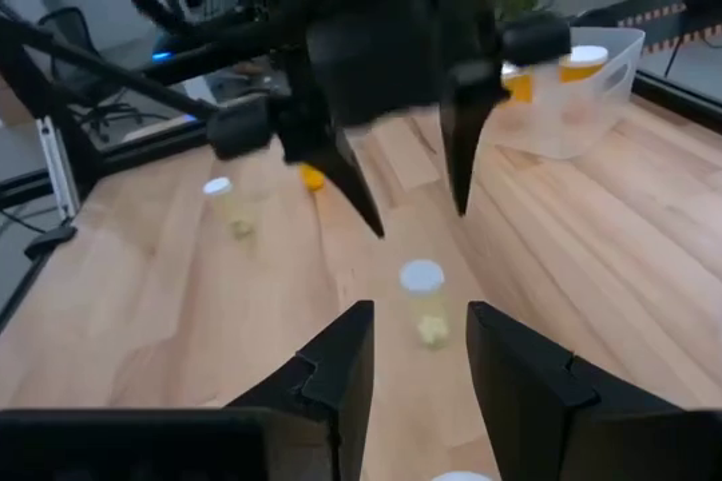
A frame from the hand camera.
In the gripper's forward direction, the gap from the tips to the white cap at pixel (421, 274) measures 15 cm.
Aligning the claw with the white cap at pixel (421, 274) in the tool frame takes 1 cm to the right and 6 cm down.
